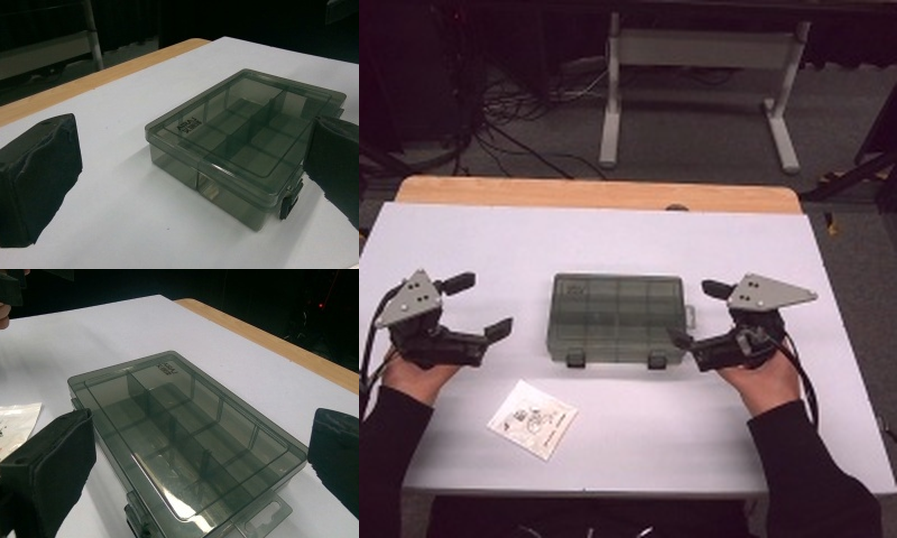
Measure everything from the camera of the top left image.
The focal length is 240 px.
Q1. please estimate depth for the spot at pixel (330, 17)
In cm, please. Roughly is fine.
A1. Around 28 centimeters.

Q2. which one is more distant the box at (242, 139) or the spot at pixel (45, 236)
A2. The box at (242, 139).

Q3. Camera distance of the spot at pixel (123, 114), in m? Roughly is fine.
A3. The depth is 0.34 meters.

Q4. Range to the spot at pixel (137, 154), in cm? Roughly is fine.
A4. Roughly 28 centimeters from the viewpoint.

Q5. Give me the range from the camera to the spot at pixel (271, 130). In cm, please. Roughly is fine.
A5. About 31 centimeters from the camera.

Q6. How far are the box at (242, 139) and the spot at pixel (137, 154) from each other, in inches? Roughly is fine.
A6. Roughly 5 inches.

